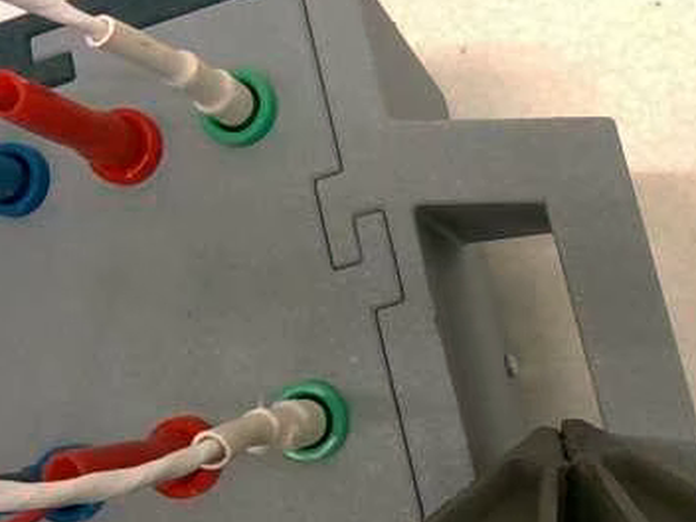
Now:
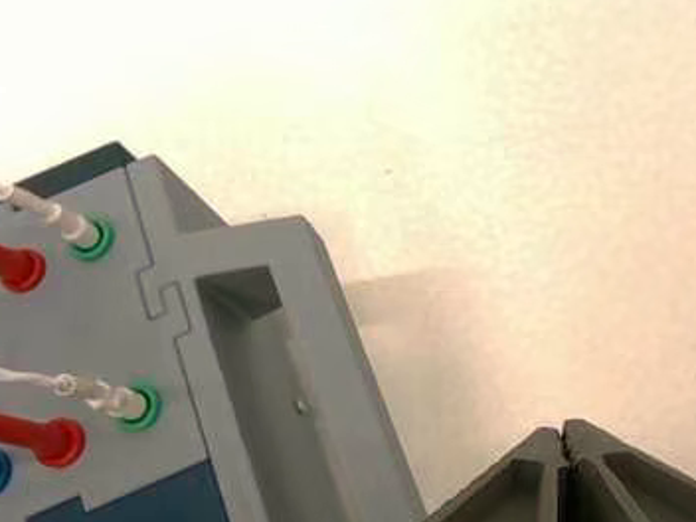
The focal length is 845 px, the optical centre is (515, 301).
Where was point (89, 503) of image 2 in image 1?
out of view
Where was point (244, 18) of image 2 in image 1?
out of view
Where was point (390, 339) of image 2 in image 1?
hidden
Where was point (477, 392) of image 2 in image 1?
out of view
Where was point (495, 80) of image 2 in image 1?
out of view
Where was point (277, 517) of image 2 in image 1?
out of view
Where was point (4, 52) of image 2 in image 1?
out of view
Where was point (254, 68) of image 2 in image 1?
out of view
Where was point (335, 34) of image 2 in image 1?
out of view
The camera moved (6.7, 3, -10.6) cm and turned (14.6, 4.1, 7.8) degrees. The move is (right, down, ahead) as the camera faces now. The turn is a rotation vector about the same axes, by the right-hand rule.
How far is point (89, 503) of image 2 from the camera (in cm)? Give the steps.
Same point in image 1: out of view, so can't triangulate
Depth by eye ~ 22.9 cm
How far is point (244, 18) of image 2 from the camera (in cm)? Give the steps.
Same point in image 1: out of view, so can't triangulate
Depth by eye ~ 38.2 cm
